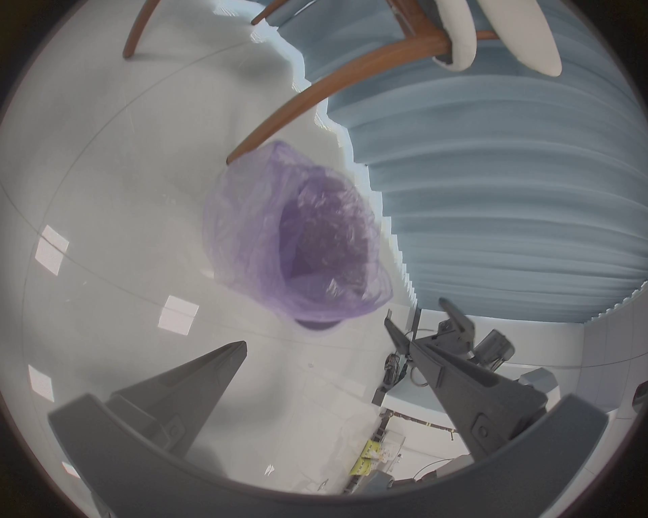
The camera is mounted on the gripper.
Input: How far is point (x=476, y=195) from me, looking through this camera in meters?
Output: 0.626
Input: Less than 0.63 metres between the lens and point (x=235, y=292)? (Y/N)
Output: Y
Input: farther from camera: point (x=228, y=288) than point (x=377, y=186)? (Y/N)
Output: N
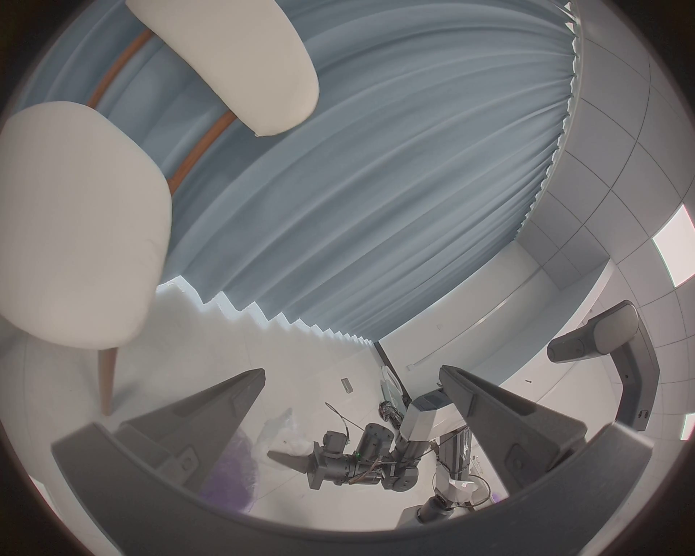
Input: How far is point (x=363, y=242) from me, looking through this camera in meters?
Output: 0.871
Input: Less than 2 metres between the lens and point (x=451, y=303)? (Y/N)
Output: N
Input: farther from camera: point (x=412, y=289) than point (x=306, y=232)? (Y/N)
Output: Y
